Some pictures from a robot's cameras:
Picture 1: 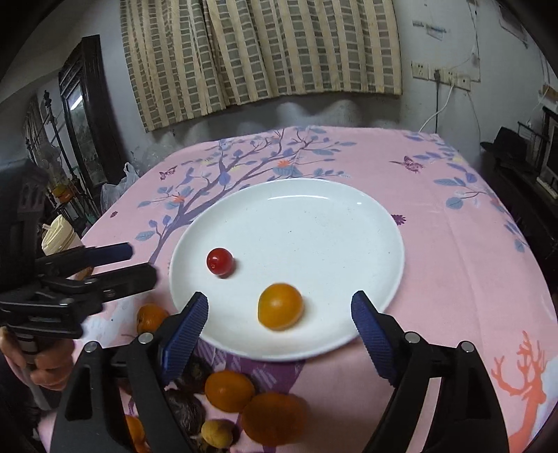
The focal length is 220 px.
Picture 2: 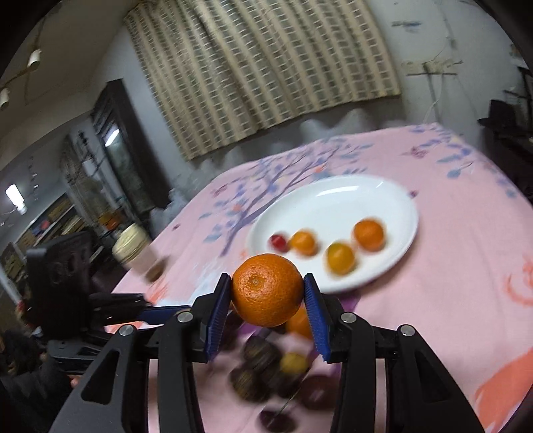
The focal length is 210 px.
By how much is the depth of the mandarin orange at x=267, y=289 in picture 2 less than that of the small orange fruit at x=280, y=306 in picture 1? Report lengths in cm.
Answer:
5.8cm
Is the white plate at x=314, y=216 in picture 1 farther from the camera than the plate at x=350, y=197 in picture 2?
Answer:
no
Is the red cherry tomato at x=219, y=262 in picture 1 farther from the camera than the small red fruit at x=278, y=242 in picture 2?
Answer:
no
